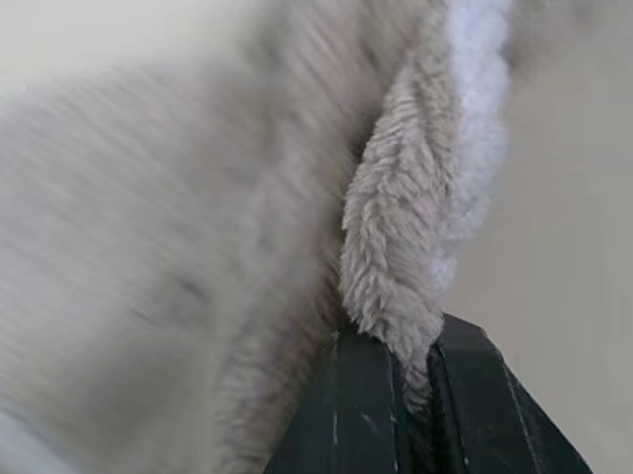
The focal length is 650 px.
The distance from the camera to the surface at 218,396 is nine centimetres.
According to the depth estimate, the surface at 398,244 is eight centimetres from the camera.
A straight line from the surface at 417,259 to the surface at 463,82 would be three centimetres long.
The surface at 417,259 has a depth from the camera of eight centimetres.
